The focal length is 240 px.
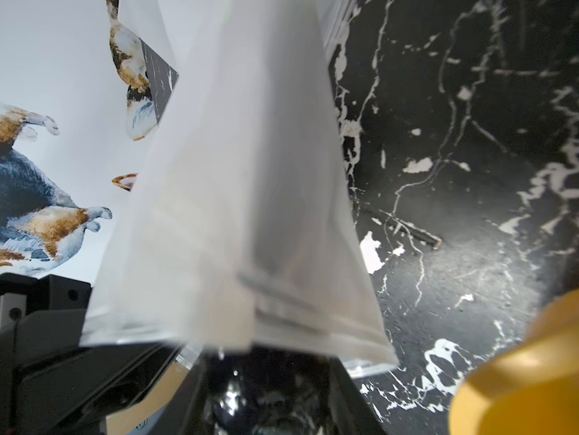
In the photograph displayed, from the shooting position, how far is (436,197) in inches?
5.47

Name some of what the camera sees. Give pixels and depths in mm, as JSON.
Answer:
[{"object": "glossy dark eggplant", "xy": [261, 395], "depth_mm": 72}]

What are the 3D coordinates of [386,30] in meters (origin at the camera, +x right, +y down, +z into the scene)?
(0.050, -0.090, 0.130)

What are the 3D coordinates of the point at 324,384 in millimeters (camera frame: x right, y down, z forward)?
(10, 48, 76)

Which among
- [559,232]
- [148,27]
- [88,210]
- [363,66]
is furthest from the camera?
[88,210]

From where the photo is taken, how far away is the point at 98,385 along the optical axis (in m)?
0.085

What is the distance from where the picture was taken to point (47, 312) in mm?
92

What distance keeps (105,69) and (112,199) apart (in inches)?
9.77

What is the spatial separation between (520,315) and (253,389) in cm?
13.7

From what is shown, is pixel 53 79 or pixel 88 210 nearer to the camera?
pixel 53 79

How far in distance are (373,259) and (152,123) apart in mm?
559

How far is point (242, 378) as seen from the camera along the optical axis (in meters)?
0.074

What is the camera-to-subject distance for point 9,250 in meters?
0.433

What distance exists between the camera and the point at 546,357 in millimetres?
70

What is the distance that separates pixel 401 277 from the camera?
0.559 ft

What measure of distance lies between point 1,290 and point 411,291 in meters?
0.225

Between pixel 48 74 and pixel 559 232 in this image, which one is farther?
pixel 48 74

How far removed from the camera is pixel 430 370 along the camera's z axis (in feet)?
0.580
